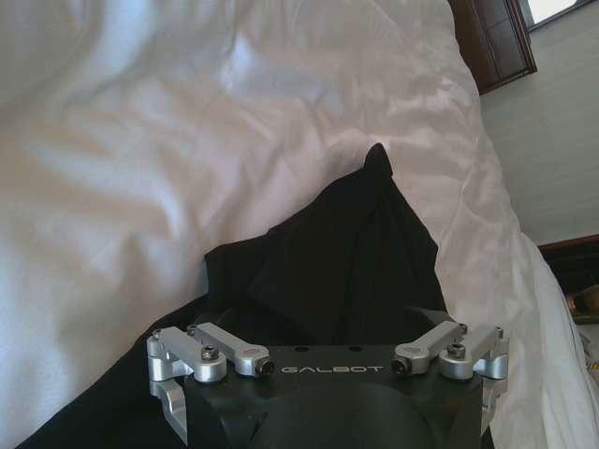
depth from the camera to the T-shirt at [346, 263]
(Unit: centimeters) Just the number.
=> 29.2
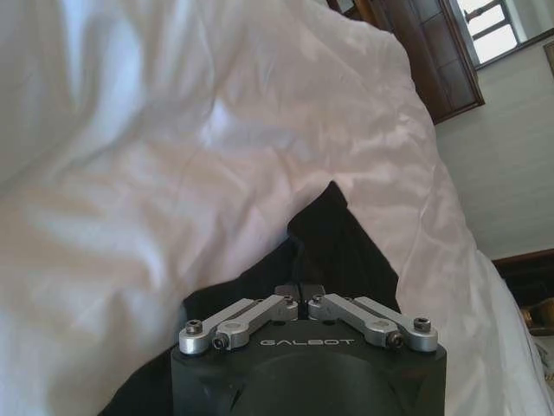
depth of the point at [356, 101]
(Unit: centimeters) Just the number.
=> 61.0
